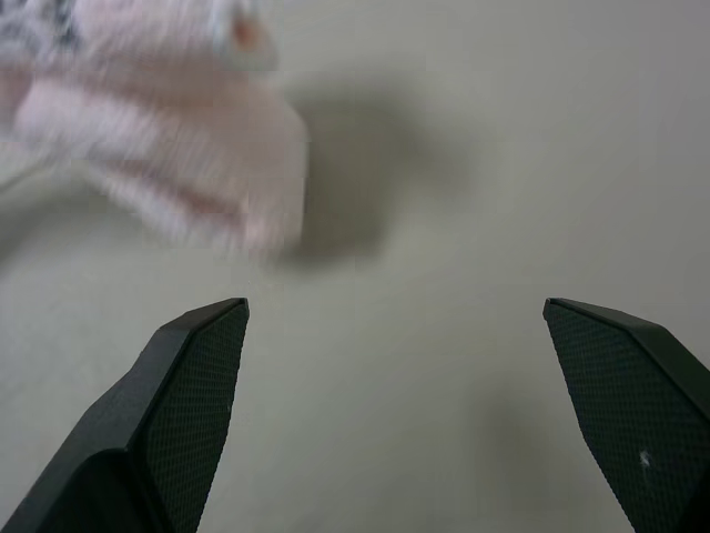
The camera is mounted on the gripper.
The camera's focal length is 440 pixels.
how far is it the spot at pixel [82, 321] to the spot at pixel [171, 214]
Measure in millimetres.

91 millimetres

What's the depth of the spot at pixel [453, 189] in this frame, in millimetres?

210 millimetres

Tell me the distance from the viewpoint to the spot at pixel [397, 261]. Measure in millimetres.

193 millimetres

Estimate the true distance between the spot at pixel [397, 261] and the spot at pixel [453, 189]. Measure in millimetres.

48 millimetres

